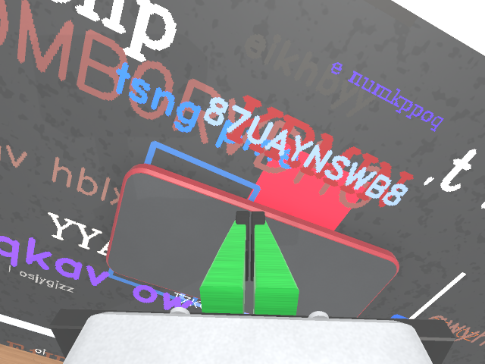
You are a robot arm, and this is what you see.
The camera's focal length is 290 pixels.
- What left-right shift would put the TCP in line with the phone near column 195, row 224?
a. 29 millimeters right b. 29 millimeters left
- b. 29 millimeters left
- need to line the fingers up with the point at column 305, row 179, which way, left or right?
a. left b. right
- b. right
- How far sideways must you move the gripper to be aligned with the point at column 189, row 82?
a. 27 millimeters right b. 27 millimeters left
- b. 27 millimeters left
- Calculate the end-effector-frame translation, excluding approach, that aligns the gripper with the point at column 296, row 54.
a. 18 millimeters right, then 65 millimeters down b. 18 millimeters right, then 65 millimeters up
- b. 18 millimeters right, then 65 millimeters up
